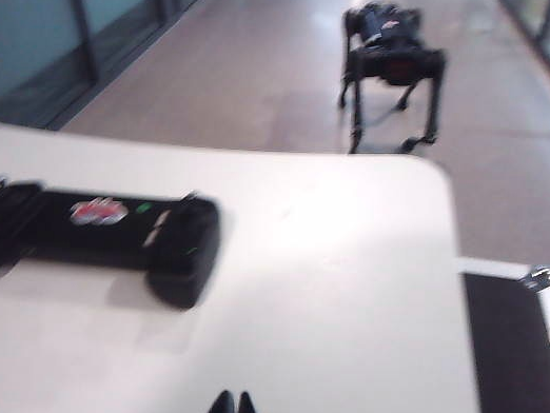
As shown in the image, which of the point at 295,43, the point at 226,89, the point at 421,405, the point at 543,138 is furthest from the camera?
the point at 295,43

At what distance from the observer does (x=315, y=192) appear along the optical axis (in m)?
0.496

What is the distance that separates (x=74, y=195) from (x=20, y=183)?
49 millimetres

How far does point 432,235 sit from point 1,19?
1853 mm

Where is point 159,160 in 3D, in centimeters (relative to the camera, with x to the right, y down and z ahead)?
(-13.2, -5.2, 55.0)

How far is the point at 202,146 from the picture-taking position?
197.6 cm

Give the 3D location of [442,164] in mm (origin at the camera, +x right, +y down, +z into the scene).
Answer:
(638, -159, 1832)

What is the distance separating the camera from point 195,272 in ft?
1.185

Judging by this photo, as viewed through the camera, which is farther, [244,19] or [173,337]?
[244,19]

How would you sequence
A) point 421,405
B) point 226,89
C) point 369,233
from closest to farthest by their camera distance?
point 421,405 → point 369,233 → point 226,89

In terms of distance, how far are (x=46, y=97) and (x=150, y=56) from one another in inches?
35.09

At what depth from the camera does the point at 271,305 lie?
0.379 meters

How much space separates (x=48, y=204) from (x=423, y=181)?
37.0cm

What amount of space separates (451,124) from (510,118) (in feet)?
0.914

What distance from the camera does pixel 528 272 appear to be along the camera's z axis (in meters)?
0.668

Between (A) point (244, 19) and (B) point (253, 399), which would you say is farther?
(A) point (244, 19)

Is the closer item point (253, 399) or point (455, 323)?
point (253, 399)

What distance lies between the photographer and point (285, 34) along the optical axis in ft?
10.088

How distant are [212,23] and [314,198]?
3.079 m

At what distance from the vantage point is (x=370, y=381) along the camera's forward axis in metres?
0.323

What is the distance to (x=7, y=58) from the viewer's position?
1793 millimetres

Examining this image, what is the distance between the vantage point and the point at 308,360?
1.108 ft

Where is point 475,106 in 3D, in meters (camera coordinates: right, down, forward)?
(0.930, -0.461, 2.227)
